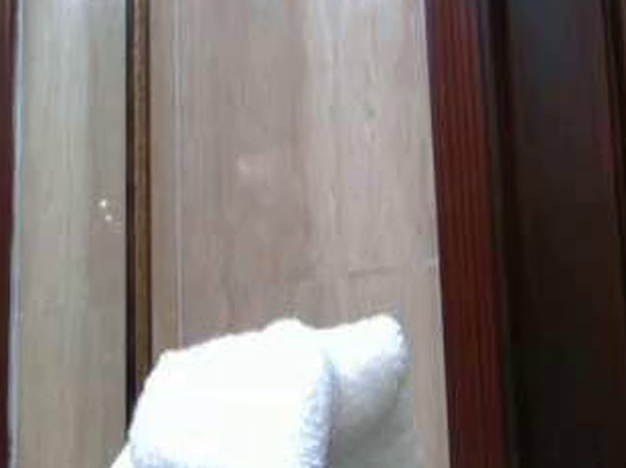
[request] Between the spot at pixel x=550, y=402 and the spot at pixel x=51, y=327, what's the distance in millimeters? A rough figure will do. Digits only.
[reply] 688
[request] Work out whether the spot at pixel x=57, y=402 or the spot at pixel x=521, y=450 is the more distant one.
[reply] spot at pixel x=57, y=402
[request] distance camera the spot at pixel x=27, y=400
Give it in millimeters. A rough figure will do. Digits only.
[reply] 952
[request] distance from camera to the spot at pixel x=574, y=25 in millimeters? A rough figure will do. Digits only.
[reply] 856
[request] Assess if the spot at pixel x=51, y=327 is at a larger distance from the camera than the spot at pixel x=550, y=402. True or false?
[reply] True.
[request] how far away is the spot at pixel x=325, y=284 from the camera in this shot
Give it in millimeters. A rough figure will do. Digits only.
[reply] 837
